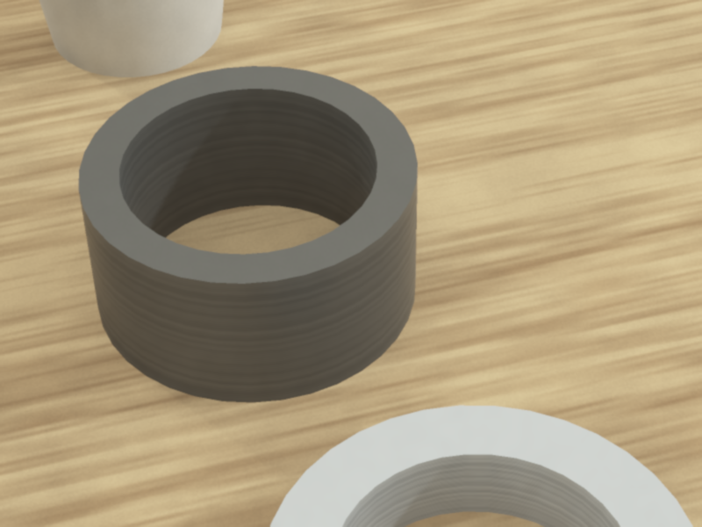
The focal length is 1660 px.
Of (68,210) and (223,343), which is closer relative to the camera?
(223,343)

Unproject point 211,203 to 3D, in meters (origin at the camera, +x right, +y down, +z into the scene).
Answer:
(-0.046, -0.020, 0.543)

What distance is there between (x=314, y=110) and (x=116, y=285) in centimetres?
8.7

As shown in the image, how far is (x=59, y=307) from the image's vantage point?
514 millimetres

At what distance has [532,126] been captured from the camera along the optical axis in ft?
1.893

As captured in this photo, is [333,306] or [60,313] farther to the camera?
[60,313]

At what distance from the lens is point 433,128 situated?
1.893ft

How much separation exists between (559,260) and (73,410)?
0.524ft

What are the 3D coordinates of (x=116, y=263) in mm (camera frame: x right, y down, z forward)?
(-66, 0, 468)

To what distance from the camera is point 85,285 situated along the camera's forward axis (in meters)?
0.522

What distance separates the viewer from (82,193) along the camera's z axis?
480 mm

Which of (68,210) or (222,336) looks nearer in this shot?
(222,336)

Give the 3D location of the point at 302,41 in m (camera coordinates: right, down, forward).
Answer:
(-0.018, -0.082, 0.616)

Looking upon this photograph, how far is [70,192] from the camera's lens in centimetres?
55.5

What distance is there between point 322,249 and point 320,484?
69 millimetres

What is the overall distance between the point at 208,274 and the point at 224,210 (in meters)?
0.095

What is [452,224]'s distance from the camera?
1.773ft

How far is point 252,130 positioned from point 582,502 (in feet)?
0.551

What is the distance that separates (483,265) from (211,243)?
8.8cm

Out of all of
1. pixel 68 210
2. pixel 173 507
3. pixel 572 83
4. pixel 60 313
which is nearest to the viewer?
pixel 173 507

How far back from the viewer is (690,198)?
1.798 ft

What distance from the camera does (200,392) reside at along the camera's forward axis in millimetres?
484

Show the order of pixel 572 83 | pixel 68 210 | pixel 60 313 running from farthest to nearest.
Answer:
pixel 572 83 > pixel 68 210 > pixel 60 313
